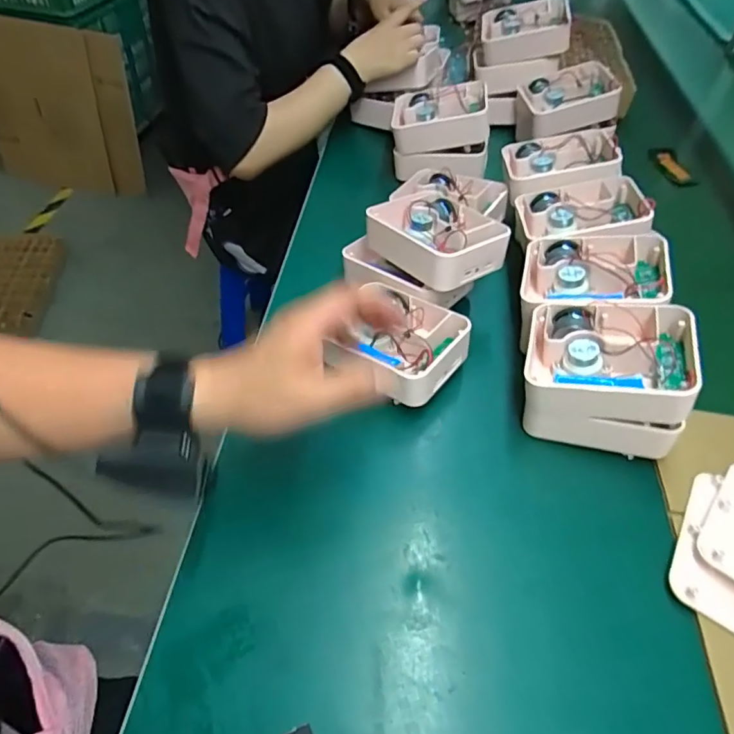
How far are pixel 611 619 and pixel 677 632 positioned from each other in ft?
0.15

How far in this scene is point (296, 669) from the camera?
1.135ft

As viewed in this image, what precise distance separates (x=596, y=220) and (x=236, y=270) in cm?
70.9

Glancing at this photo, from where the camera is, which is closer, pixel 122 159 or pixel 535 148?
pixel 535 148

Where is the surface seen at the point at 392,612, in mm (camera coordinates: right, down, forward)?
(19, 180, 369)

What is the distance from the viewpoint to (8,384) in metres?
0.32

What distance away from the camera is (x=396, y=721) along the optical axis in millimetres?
327

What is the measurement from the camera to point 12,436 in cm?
32.6

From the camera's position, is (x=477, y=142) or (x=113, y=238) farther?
(x=113, y=238)

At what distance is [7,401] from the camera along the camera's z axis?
320 millimetres

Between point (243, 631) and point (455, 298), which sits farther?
point (455, 298)

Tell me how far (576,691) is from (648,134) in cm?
138.9

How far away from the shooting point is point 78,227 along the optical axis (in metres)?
1.76

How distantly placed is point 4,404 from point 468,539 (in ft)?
1.11

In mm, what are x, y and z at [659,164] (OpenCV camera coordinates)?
(484, -335, 844)

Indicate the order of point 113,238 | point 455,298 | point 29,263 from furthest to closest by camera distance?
point 113,238 > point 29,263 > point 455,298

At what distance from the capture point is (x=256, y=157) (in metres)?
0.71

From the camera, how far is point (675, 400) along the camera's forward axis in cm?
37.6

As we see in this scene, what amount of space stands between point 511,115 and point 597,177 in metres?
0.32

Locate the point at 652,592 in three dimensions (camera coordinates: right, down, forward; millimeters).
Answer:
(215, 170, 375)

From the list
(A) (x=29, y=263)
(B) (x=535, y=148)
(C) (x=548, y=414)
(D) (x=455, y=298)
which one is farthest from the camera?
(A) (x=29, y=263)

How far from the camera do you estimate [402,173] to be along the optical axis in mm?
733

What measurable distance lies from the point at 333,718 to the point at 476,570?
143 millimetres
